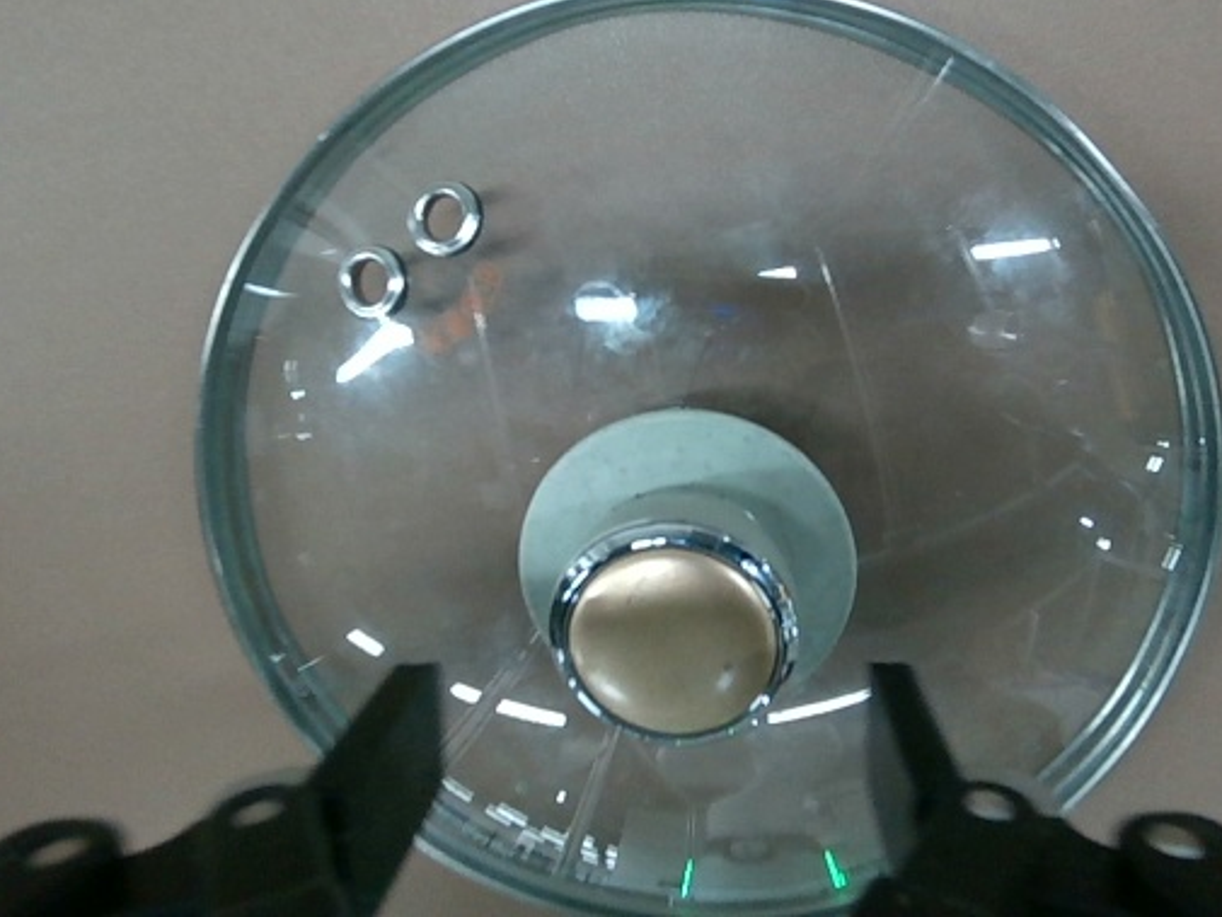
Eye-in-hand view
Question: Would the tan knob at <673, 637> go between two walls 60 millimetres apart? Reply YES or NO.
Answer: YES.

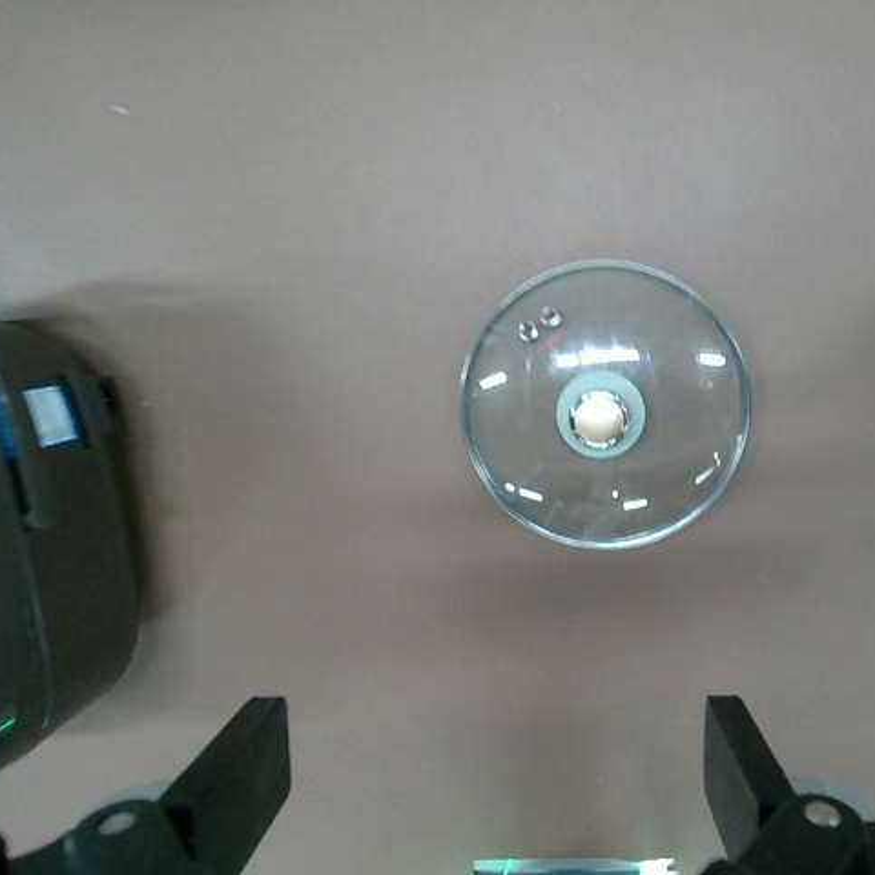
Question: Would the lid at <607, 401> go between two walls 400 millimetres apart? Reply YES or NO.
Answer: YES.

